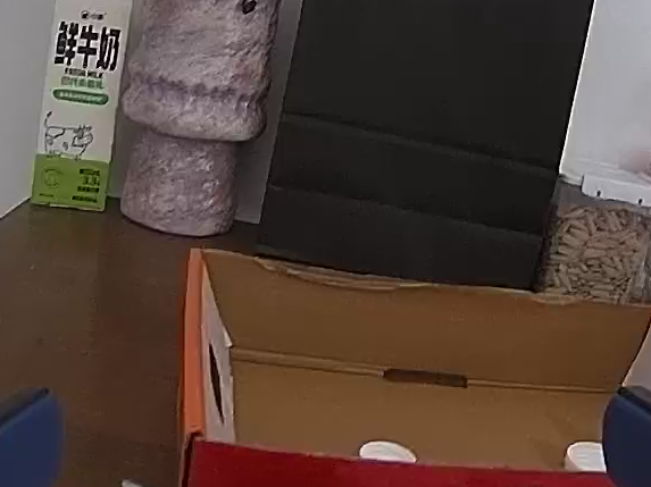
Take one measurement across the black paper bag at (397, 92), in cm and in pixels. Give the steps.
True size: about 24.9 cm
Edge pixels: (290, 71), (566, 126)
Size in pixels = sqrt((566 - 290)^2 + (126 - 71)^2) = 281 px
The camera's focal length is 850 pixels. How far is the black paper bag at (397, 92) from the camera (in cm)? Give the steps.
Distance = focal length * true size / size in pixels = 850 * 24.9 / 281 = 75.3 cm
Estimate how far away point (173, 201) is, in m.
0.767
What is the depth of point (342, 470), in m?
0.308
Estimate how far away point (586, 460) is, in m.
0.447
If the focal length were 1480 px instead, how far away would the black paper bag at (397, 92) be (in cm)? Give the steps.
Distance = focal length * true size / size in pixels = 1480 * 24.9 / 281 = 131.1 cm
